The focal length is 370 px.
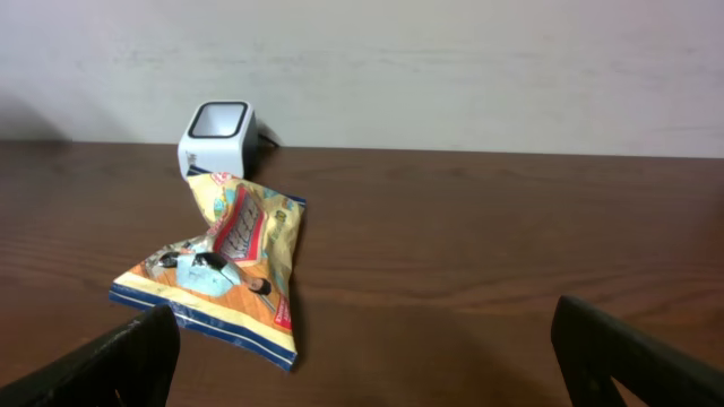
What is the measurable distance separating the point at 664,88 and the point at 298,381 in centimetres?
61.9

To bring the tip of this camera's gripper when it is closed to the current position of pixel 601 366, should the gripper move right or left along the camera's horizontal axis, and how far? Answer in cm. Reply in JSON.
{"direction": "right", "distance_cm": 5.2}

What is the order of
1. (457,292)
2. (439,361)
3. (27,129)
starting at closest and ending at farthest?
(439,361), (457,292), (27,129)

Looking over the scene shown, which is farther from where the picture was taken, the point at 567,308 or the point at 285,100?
the point at 285,100

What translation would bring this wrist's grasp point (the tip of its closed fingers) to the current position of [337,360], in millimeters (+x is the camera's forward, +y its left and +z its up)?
(175, 15, -82)

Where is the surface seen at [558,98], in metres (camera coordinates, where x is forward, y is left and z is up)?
(0.539, -0.295, 0.153)

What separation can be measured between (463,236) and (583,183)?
0.224 metres

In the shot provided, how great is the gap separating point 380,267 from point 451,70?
0.331m

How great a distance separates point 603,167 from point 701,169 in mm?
137

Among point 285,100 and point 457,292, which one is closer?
point 457,292

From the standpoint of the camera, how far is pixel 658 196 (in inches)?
18.18

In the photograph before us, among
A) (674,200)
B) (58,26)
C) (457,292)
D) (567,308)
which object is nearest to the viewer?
(567,308)

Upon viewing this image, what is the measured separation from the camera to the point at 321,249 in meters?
0.382

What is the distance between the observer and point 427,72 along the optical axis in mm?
538

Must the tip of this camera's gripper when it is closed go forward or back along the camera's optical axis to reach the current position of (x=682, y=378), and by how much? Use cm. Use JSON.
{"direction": "back", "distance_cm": 3.7}

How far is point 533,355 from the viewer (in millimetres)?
269

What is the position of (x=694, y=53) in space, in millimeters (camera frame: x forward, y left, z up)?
(496, -456, 202)

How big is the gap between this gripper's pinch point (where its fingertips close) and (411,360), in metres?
0.196

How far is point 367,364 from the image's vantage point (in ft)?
0.872

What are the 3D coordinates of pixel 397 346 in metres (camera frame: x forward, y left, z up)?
(0.278, -0.030, -0.110)

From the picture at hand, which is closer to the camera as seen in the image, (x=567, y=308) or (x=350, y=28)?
(x=567, y=308)

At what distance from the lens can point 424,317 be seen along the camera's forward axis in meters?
0.303

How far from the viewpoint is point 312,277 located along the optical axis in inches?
13.60

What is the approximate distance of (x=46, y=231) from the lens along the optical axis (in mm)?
416

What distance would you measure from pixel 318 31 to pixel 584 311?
1.733 ft

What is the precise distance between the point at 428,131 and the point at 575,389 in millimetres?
525

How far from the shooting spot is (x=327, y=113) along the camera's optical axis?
1.913ft
